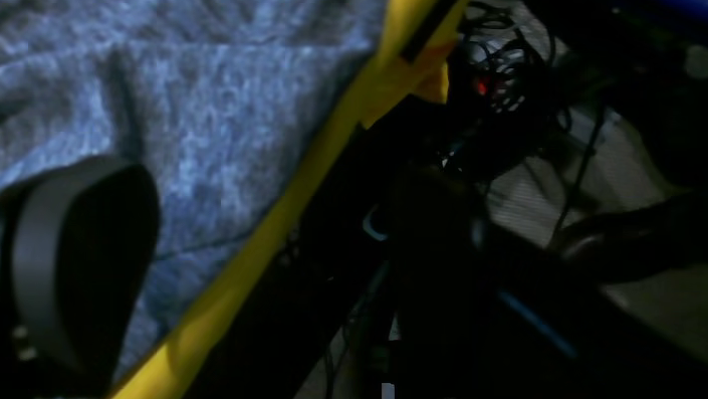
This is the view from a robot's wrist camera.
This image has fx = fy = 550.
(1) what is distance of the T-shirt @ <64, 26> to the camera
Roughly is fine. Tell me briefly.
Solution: That's 135 millimetres.
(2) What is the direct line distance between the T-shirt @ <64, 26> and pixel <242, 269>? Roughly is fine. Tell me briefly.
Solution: I'd say 77 millimetres.
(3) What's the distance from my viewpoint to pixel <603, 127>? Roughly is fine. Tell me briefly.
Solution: 868 millimetres from the camera.
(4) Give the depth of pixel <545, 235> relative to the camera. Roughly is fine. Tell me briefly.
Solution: It's roughly 868 millimetres from the lens.
